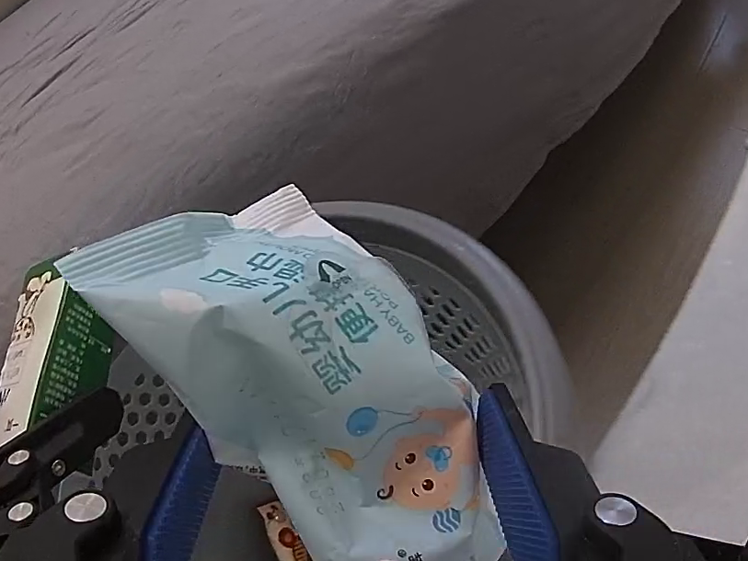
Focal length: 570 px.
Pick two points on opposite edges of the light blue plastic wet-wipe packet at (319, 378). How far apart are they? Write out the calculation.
Actual span ≈ 5.4 cm
Edge pixels: (220, 462), (414, 299)
Span in the image = √((414 − 220)² + (462 − 299)²) = 253 px
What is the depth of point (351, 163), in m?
0.443
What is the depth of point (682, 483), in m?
0.163
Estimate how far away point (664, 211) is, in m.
0.802
